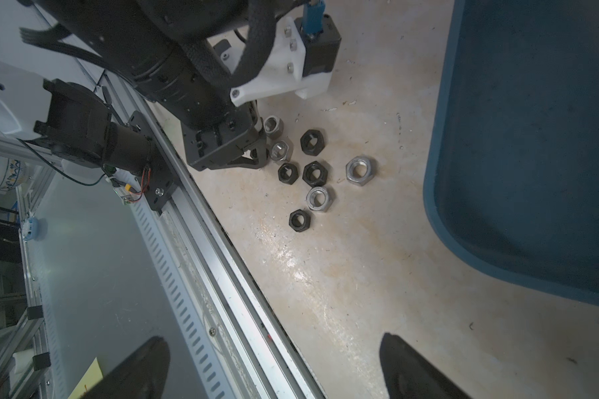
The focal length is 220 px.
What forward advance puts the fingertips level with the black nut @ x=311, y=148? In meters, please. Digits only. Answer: 0.184
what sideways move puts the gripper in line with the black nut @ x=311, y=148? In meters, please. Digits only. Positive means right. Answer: +0.037
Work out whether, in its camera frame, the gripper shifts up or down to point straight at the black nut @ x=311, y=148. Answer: up
